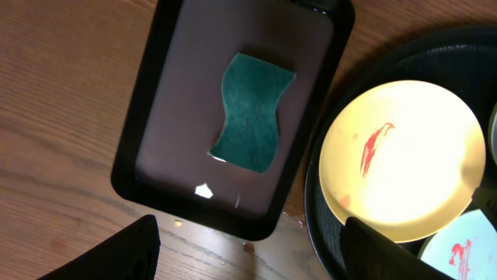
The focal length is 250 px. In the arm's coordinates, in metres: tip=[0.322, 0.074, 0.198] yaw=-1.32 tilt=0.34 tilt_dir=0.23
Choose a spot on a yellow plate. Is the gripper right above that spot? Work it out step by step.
Yellow plate: pixel (402, 158)
Where the gripper would land: (248, 152)
Error right in the picture ≈ 0.182 m
Error up in the picture ≈ -0.010 m
Picture right, in the arm's axes = (cos(yaw), sin(yaw)) = (cos(-1.32), sin(-1.32)) = (0.248, -0.969)
Picture up, in the arm's axes = (-sin(yaw), cos(yaw)) = (0.969, 0.248)
Move = error right × picture right + error up × picture up = 0.182 × (0.248, -0.969) + (-0.010) × (0.969, 0.248) = (0.035, -0.179) m
Target = tip + move = (0.322, 0.074) + (0.035, -0.179) = (0.357, -0.105) m
Distance to move = √(0.035² + (-0.179)²) = 0.182 m
Lined up (within 0.02 m)? 0.182 ≥ 0.02, so no
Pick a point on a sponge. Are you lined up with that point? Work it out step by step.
Sponge: pixel (256, 81)
Where the gripper would land: (248, 152)
Error right in the picture ≈ 0.008 m
Error up in the picture ≈ 0.074 m
Picture right, in the arm's axes = (cos(yaw), sin(yaw)) = (cos(-1.32), sin(-1.32)) = (0.248, -0.969)
Picture up, in the arm's axes = (-sin(yaw), cos(yaw)) = (0.969, 0.248)
Move = error right × picture right + error up × picture up = 0.008 × (0.248, -0.969) + 0.074 × (0.969, 0.248) = (0.074, 0.011) m
Target = tip + move = (0.322, 0.074) + (0.074, 0.011) = (0.396, 0.085) m
Distance to move = √(0.074² + 0.011²) = 0.075 m
Lined up (within 0.02 m)? 0.075 ≥ 0.02, so no
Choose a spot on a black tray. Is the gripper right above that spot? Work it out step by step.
Black tray: pixel (449, 59)
Where the gripper would land: (248, 152)
Error right in the picture ≈ 0.226 m
Error up in the picture ≈ 0.103 m
Picture right, in the arm's axes = (cos(yaw), sin(yaw)) = (cos(-1.32), sin(-1.32)) = (0.248, -0.969)
Picture up, in the arm's axes = (-sin(yaw), cos(yaw)) = (0.969, 0.248)
Move = error right × picture right + error up × picture up = 0.226 × (0.248, -0.969) + 0.103 × (0.969, 0.248) = (0.156, -0.193) m
Target = tip + move = (0.322, 0.074) + (0.156, -0.193) = (0.478, -0.119) m
Distance to move = √(0.156² + (-0.193)²) = 0.248 m
Lined up (within 0.02 m)? 0.248 ≥ 0.02, so no
